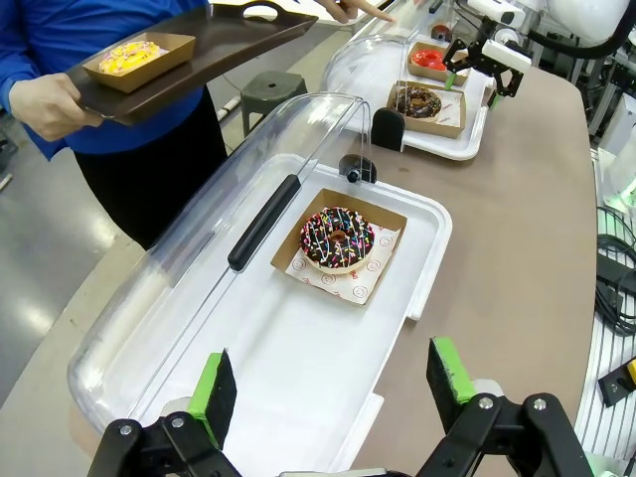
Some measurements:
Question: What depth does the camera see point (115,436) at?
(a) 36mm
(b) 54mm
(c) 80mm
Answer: (c) 80mm

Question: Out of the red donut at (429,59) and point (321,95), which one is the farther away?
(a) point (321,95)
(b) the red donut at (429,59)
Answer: (b) the red donut at (429,59)

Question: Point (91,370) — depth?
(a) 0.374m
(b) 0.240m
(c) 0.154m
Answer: (b) 0.240m

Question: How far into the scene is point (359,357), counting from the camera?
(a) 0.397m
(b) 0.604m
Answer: (a) 0.397m

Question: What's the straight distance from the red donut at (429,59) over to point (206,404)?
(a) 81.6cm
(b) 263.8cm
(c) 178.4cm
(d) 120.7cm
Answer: (a) 81.6cm

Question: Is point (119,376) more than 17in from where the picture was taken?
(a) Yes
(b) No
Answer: (b) No

